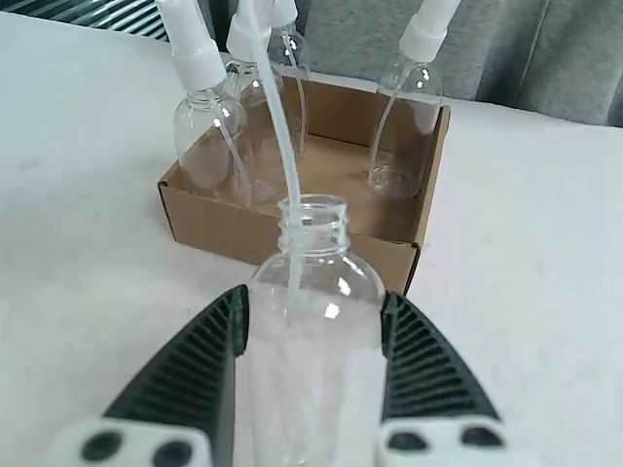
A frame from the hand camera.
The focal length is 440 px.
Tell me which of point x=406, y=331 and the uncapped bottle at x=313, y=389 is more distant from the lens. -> The uncapped bottle at x=313, y=389 is the farther one.
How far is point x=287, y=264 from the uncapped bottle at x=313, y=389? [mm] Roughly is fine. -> Somewhere around 43 millimetres.
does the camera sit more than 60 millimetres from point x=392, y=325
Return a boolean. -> true
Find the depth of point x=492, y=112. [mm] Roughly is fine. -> Its depth is about 433 millimetres.
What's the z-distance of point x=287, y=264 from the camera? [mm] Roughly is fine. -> Around 131 millimetres.
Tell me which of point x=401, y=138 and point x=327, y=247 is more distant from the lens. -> Point x=401, y=138 is further away.
